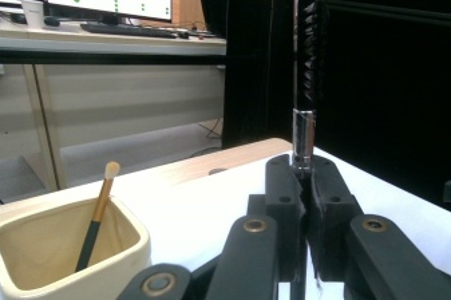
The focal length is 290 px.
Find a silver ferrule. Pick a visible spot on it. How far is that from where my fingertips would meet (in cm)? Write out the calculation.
Where the fingertips would meet: pixel (297, 177), depth ≈ 11.2 cm
Silver ferrule: pixel (304, 117), depth ≈ 8.5 cm
Forward = object depth - fingertip depth = 8.5 - 11.2 = -2.7 cm
Right of the fingertips ≈ -0.1 cm
Down from the fingertips ≈ -1.9 cm
Straight-line distance = sqrt(forward^2 + right^2 + down^2) = sqrt((-2.7)^2 + (-0.1)^2 + (-1.9)^2) = 3.3 cm
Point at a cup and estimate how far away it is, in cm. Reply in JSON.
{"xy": [35, 243], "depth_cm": 21.2}
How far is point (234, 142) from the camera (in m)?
1.59
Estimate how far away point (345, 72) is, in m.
1.28
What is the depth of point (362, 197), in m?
0.51
